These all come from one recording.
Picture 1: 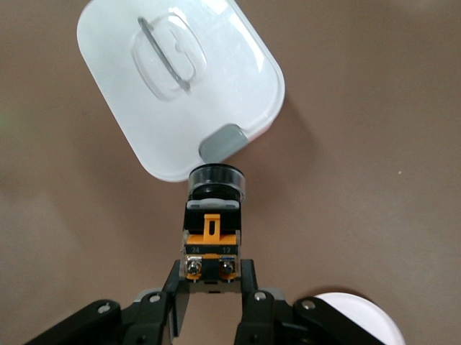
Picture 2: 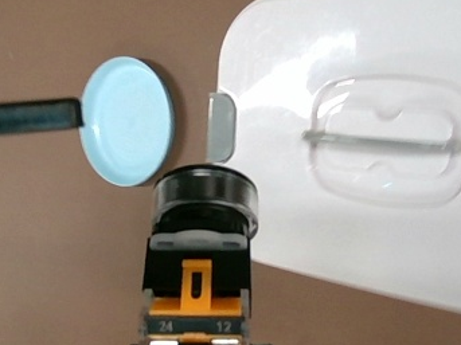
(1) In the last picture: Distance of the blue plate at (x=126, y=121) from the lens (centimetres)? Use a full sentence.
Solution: The z-distance from the camera to the blue plate at (x=126, y=121) is 74.3 centimetres.
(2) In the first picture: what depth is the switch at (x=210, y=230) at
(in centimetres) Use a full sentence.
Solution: The estimated depth of the switch at (x=210, y=230) from the camera is 14.5 centimetres.
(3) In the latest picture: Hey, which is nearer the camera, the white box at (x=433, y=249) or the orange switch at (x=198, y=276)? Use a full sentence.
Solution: Comparing how far the white box at (x=433, y=249) and the orange switch at (x=198, y=276) are from the camera, the nearer is the orange switch.
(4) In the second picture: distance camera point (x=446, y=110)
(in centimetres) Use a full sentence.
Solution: The camera's distance to point (x=446, y=110) comes out to 36.7 centimetres.
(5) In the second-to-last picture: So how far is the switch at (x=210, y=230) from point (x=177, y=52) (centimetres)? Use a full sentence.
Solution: The estimated distance from point (x=177, y=52) to the switch at (x=210, y=230) is 33.0 centimetres.
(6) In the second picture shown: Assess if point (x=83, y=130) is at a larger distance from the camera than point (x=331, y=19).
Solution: yes
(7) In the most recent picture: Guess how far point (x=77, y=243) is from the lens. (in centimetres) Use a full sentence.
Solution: Measured from the camera, point (x=77, y=243) is 84.9 centimetres away.
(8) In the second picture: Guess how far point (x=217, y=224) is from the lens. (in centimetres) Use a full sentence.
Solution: Point (x=217, y=224) has a depth from the camera of 15.3 centimetres.
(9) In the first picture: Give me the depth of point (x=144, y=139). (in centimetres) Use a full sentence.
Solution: The picture puts point (x=144, y=139) at a depth of 40.5 centimetres.
